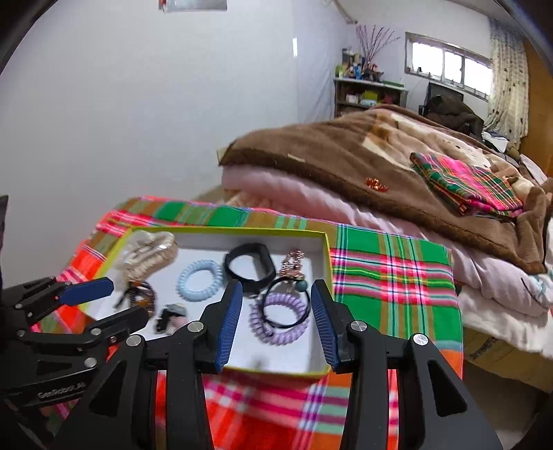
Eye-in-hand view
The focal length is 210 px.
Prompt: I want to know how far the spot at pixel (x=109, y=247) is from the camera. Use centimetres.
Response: It's 28.0 centimetres away.

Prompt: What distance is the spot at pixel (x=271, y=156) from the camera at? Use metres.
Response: Looks like 0.438 metres.

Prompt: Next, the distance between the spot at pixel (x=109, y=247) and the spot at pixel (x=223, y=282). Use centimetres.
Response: Roughly 23.3 centimetres in a straight line.

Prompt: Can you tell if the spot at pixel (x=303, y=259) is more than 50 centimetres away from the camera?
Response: no

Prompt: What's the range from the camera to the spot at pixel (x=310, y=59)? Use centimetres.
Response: About 134.8 centimetres from the camera.

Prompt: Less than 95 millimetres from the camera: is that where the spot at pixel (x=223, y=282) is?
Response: no

